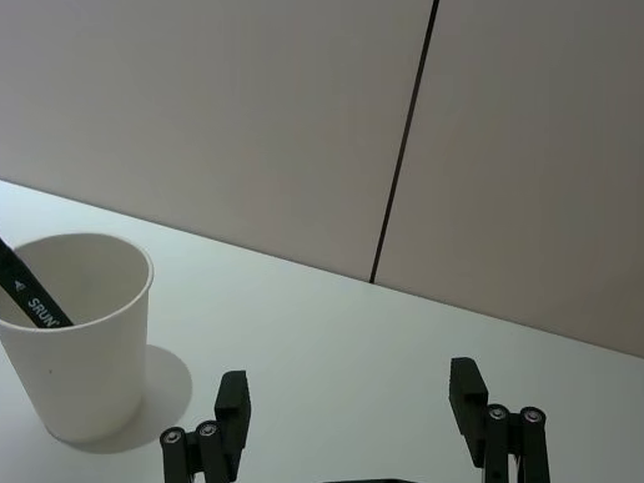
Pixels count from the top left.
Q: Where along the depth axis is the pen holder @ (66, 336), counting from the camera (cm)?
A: Somewhere near 24.9 centimetres.
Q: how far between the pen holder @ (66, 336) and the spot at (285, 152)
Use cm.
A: I'd say 25.3 centimetres.
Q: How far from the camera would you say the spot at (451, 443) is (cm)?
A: Close to 37.0 centimetres.
